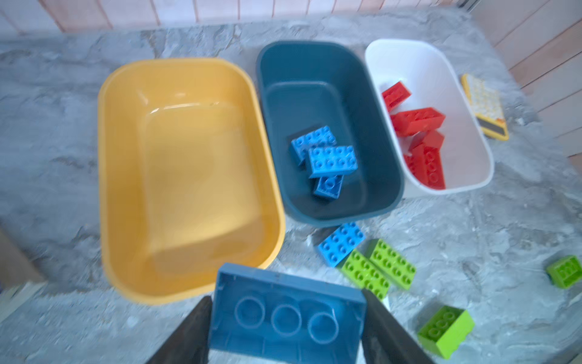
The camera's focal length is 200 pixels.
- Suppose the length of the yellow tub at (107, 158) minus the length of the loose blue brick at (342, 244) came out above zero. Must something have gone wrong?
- No.
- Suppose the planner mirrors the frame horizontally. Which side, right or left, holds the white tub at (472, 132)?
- Left.
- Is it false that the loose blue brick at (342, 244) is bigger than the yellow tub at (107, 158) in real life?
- Yes.
